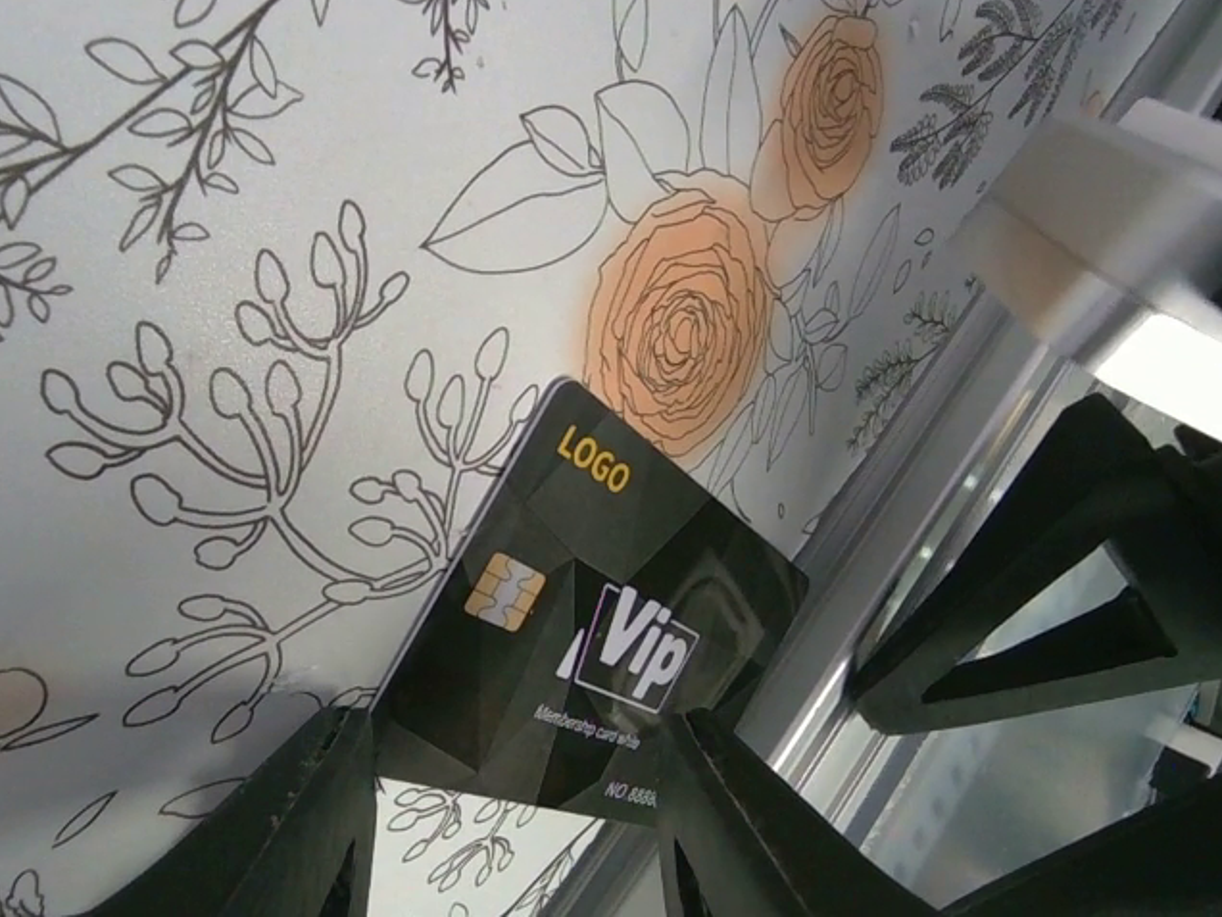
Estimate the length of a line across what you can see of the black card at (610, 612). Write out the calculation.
Physical span ≈ 5.4 cm
Endpoints: (506, 798), (687, 477)
Span in the image = sqrt((687 - 506)^2 + (798 - 477)^2) = 369 px
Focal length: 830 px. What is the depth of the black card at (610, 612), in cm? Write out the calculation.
Depth = focal length * physical span / span in the image = 830 * 5.4 / 369 = 12.1 cm
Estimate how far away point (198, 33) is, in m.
0.065
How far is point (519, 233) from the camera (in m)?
0.091
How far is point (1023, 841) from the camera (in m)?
0.310
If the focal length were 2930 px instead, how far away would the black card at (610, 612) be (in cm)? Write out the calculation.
Depth = focal length * physical span / span in the image = 2930 * 5.4 / 369 = 42.9 cm
